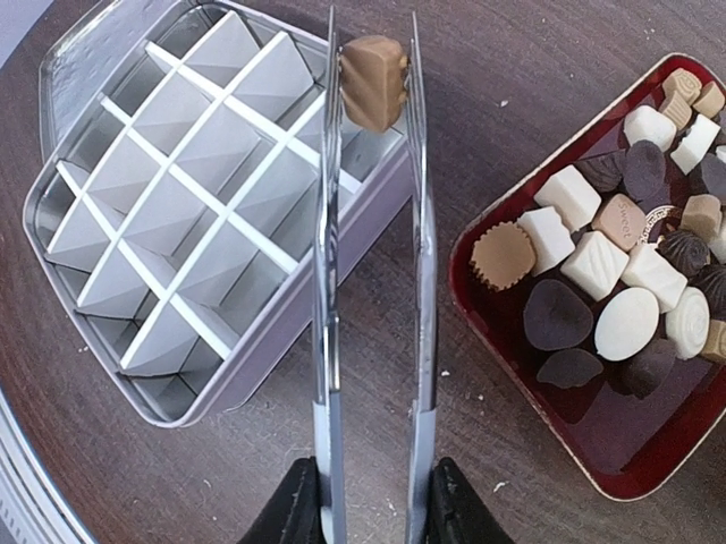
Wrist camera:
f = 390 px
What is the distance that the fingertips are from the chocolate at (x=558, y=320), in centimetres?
10.8 centimetres
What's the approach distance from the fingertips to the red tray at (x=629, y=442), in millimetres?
44 millimetres
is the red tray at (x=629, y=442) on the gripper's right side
Yep
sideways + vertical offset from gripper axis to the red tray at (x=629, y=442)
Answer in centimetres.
Right: 13.5 centimetres, then down: 5.9 centimetres
